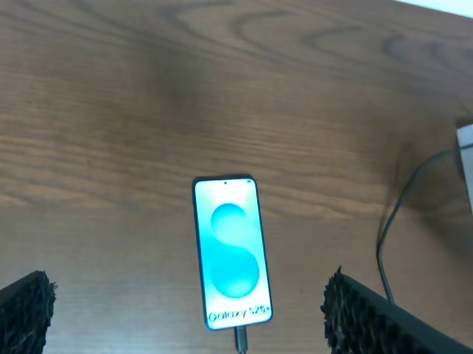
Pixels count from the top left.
Question: What's the z-distance of the phone located at (227, 214) from the camera, in centimetres? Digits only.
Answer: 35.3

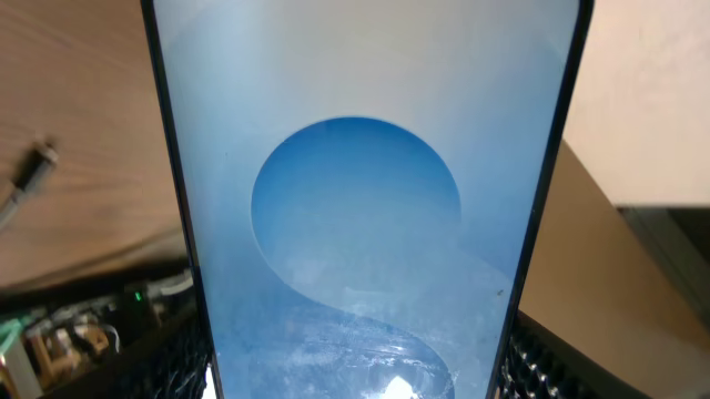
Question: What's the z-distance of the phone located at (366, 112) from the camera, in centimetres? Digits only.
Answer: 6.8

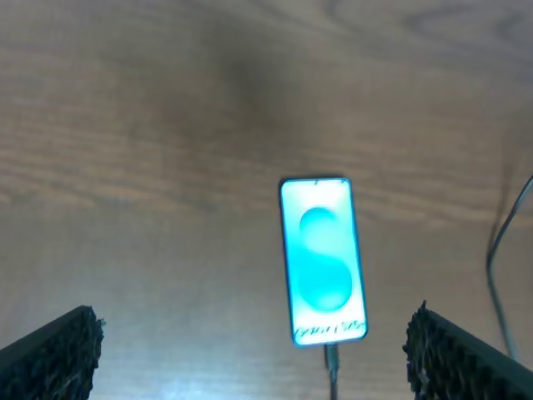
Question: What's the z-distance of the phone located at (324, 277) from the camera, in centimetres? Digits only.
Answer: 34.7

